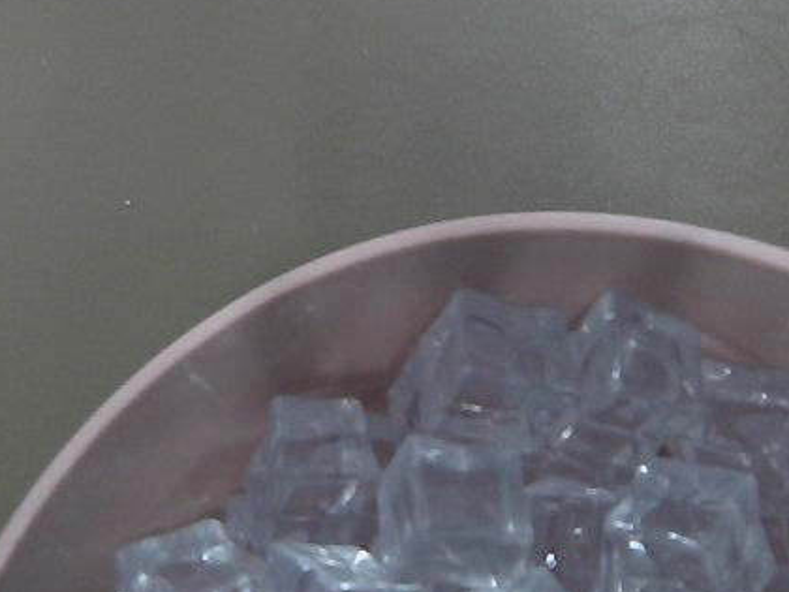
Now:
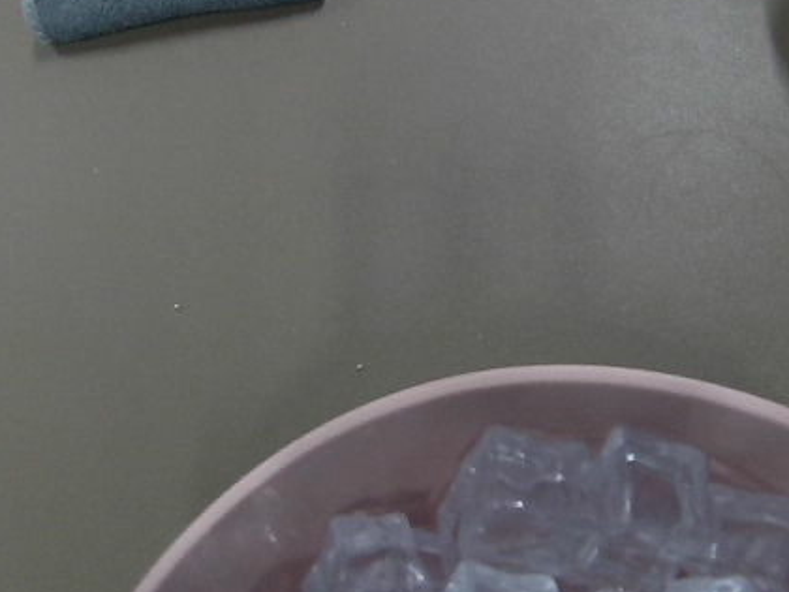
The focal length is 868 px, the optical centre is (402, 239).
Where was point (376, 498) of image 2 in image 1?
[328, 376]
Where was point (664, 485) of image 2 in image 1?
[650, 355]
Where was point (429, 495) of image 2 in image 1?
[383, 375]
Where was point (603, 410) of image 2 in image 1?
[586, 273]
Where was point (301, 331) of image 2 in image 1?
[260, 229]
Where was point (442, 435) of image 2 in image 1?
[402, 299]
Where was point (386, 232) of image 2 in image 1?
[354, 125]
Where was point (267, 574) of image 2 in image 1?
[205, 457]
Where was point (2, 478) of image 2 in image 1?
out of view
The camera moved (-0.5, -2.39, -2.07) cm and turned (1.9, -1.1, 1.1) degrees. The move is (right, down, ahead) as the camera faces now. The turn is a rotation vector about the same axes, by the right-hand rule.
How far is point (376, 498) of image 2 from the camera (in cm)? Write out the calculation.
Same point in image 1: (328, 376)
Lens distortion: small
With the camera's turn undone = (328, 376) rotated by (-1.9, 1.1, -1.1) degrees = (347, 407)
Disparity in y = 407 − 498 = -91 px
Pixels from centre = 407 − 239 = 168 px
Depth = (focal length × move down − pixels from centre × move ahead) / disparity = (868 × (-2.39) − 168 × (-2.07)) / (-91) = (-2074.52 − (-347.76)) / (-91) = -1726.76 / (-91) = 19.0 cm
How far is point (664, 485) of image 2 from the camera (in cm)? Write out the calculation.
Same point in image 1: (650, 355)
Lens distortion: small
With the camera's turn undone = (650, 355) rotated by (-1.9, 1.1, -1.1) degrees = (672, 380)
Disparity in y = 380 − 485 = -105 px
Pixels from centre = 380 − 239 = 141 px
Depth = (focal length × move down − pixels from centre × move ahead) / disparity = (868 × (-2.39) − 141 × (-2.07)) / (-105) = (-2074.52 − (-291.87)) / (-105) = -1782.65 / (-105) = 17.0 cm
